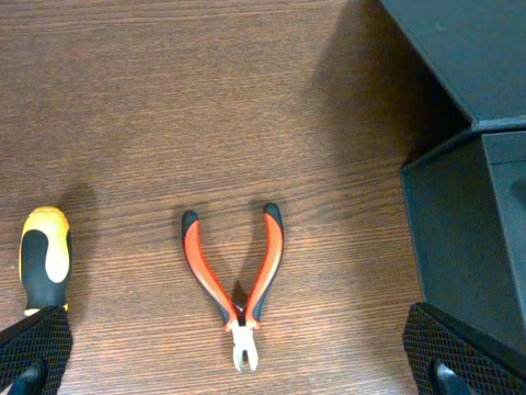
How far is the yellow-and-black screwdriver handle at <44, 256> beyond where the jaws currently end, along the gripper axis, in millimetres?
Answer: 105 millimetres.
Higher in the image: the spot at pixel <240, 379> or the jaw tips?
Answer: The jaw tips are higher in the image.
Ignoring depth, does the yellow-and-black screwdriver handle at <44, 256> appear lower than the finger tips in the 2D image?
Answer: No.
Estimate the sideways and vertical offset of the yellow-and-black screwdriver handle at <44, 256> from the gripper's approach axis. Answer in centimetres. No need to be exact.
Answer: It's 12 centimetres left and 5 centimetres down in the gripper's frame.
